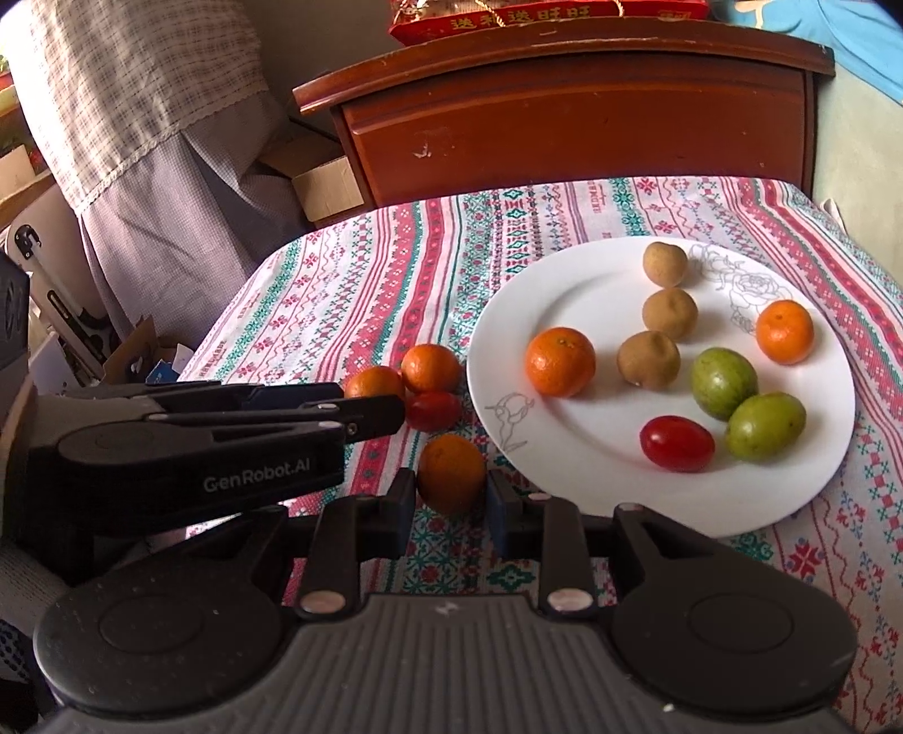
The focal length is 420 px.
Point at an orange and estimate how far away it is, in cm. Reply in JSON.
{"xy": [559, 360], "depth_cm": 17.4}
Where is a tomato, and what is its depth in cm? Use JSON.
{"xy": [678, 444], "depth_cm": 13.9}
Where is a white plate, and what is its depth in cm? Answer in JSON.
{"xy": [578, 447], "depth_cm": 16.3}
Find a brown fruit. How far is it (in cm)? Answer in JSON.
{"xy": [647, 358], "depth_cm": 16.7}
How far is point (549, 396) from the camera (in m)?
0.182
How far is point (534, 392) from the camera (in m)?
0.188
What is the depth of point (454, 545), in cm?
15.6
